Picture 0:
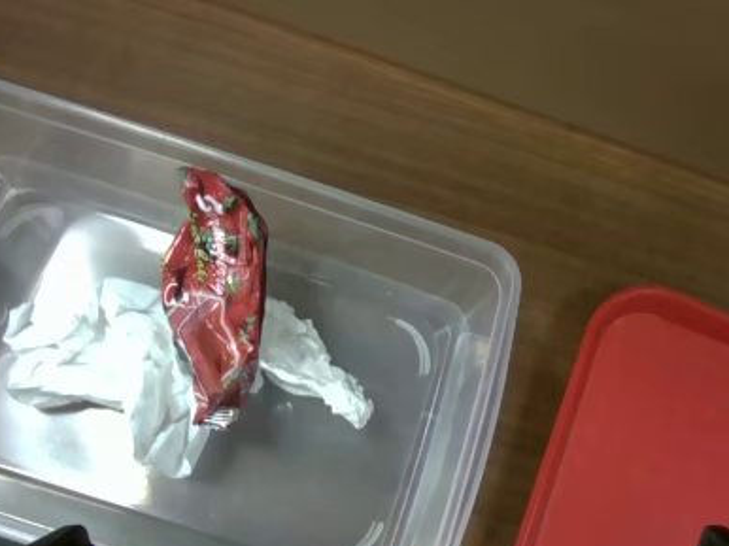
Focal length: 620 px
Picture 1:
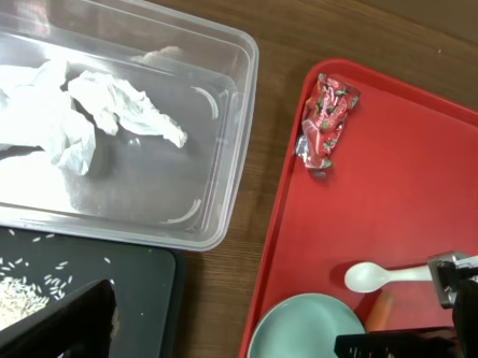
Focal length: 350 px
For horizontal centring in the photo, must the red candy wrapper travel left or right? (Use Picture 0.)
Right.
